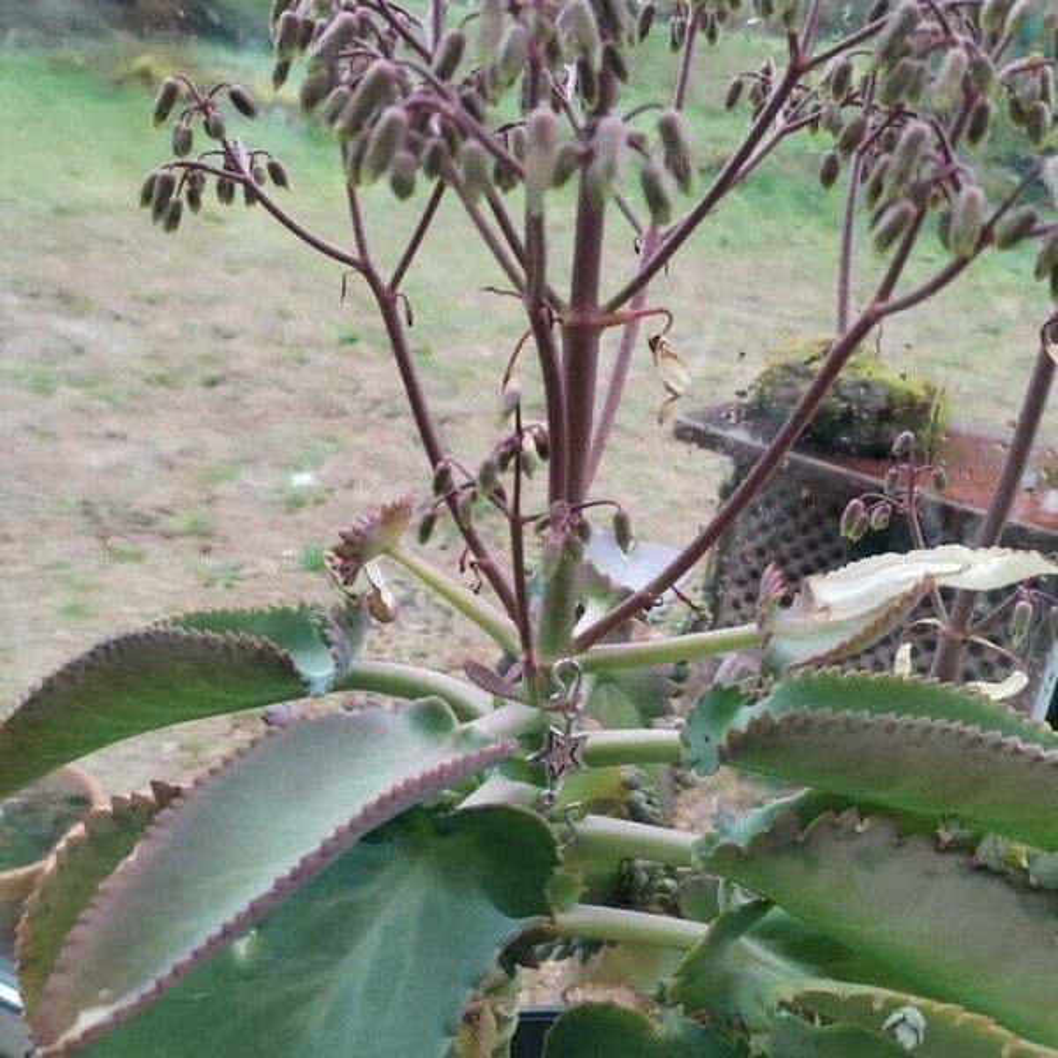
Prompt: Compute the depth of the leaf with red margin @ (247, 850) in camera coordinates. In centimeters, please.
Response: 40.9 cm

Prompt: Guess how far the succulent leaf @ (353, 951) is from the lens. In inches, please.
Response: 17.0 in

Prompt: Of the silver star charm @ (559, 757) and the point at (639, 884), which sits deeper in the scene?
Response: the point at (639, 884)

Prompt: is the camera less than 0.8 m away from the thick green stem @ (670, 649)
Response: yep

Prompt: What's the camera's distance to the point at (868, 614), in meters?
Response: 0.497 m

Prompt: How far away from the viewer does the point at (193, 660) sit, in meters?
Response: 0.462 m

